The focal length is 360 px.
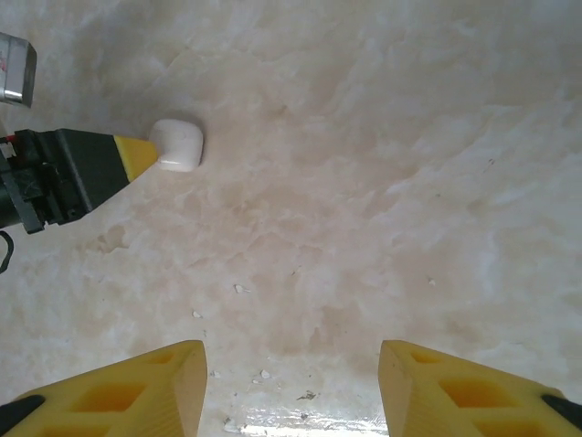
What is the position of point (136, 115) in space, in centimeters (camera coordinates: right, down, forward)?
(-16.0, -10.6, 37.1)

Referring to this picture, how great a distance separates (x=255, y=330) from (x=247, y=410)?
66 millimetres

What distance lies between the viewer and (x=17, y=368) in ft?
1.372

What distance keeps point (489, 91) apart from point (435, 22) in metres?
0.066

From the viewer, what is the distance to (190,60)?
347 millimetres

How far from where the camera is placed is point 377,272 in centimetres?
26.1

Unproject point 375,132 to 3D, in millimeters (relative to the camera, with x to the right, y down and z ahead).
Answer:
(63, -65, 270)

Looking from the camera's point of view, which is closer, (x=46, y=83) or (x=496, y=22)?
(x=496, y=22)

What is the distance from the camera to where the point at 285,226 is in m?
0.293

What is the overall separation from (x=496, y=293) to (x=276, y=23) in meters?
0.274

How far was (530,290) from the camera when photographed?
0.223 metres

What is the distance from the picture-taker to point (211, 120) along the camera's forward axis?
33.2 cm

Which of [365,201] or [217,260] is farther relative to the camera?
[217,260]

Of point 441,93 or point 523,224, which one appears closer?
point 523,224

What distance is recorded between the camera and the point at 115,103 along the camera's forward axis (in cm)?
38.5

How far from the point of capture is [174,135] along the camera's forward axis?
0.321 metres

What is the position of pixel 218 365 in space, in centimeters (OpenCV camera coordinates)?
(-6.3, 12.7, 30.9)

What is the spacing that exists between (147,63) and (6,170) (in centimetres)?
19.7

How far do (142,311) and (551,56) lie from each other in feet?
1.263

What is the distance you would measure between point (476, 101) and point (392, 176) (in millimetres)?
74

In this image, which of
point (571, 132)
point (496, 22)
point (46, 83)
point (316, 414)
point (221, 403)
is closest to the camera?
point (571, 132)

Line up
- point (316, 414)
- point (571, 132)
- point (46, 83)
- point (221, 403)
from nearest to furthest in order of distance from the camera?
point (571, 132) → point (316, 414) → point (221, 403) → point (46, 83)

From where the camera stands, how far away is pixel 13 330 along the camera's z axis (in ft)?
1.403
